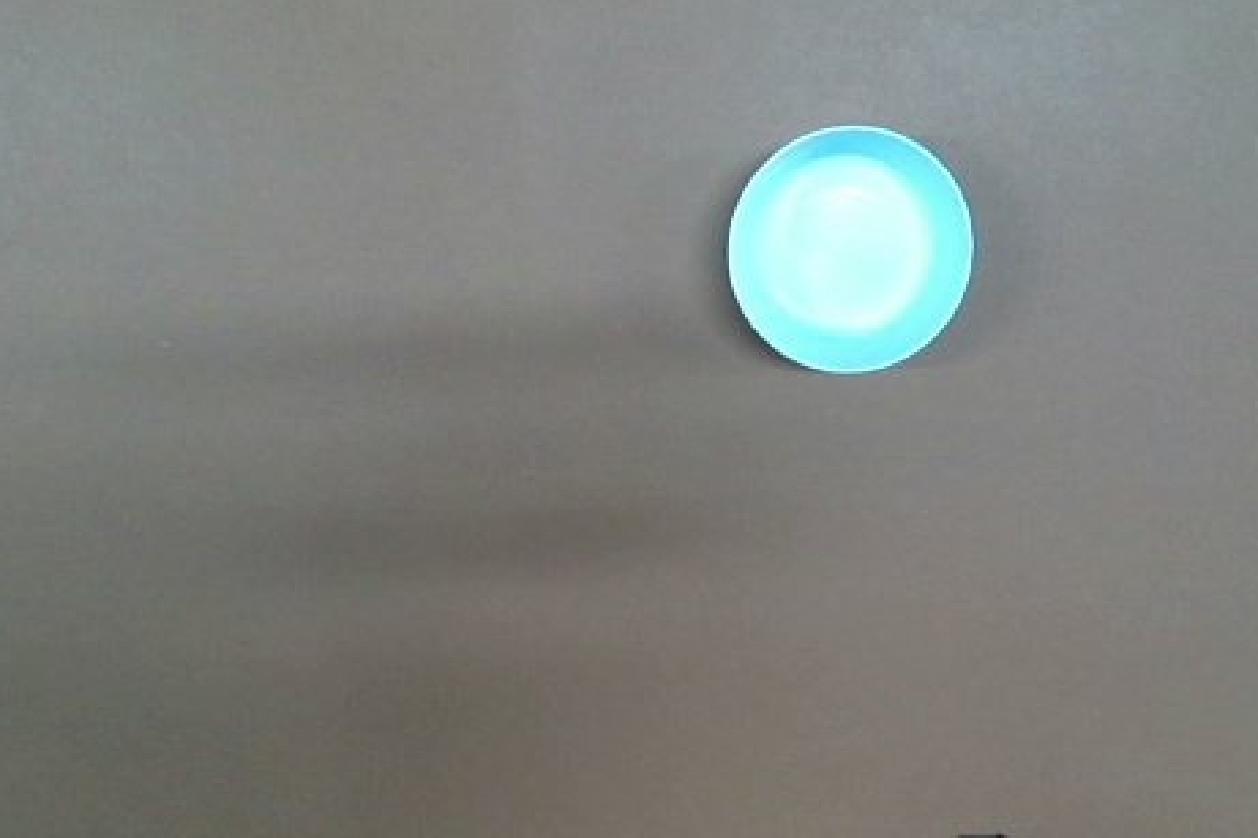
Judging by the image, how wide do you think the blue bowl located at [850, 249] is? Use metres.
0.125 metres
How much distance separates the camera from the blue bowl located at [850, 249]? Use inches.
21.8 inches
